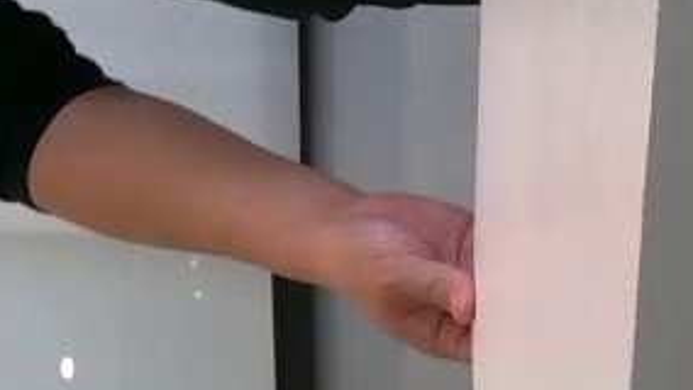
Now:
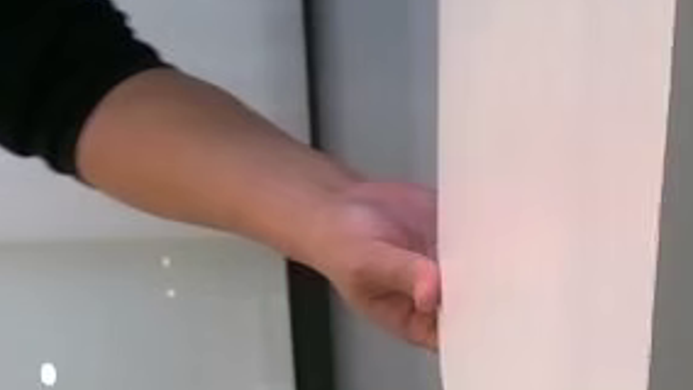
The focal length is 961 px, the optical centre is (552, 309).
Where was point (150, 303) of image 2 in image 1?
[138, 302]
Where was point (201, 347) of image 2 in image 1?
[186, 348]
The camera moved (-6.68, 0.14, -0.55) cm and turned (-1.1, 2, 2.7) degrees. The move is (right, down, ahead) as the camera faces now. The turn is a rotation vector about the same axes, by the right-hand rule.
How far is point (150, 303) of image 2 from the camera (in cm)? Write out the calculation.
In image 1: (138, 302)
Lens distortion: small
With the camera's turn undone = (138, 302) rotated by (1.1, -2, -2.7) degrees = (97, 304)
Parallax in x = 97 − 150 = -53 px
Pixels from centre = 97 − 552 = -455 px
Depth = (focal length × move right − pixels from centre × move ahead) ÷ parallax = (961 × (-6.68) − (-455) × (-0.55)) ÷ (-53) = (-6419.48 − 250.25) ÷ (-53) = -6669.73 ÷ (-53) = 125.8 cm
